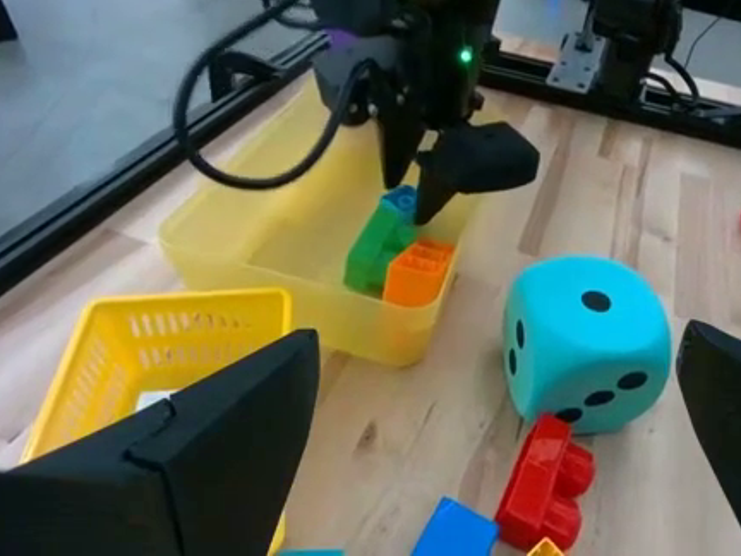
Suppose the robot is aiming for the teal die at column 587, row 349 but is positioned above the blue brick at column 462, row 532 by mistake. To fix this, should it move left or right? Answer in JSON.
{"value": "right"}
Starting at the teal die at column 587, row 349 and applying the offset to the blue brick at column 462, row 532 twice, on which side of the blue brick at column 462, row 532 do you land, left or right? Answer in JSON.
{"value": "left"}
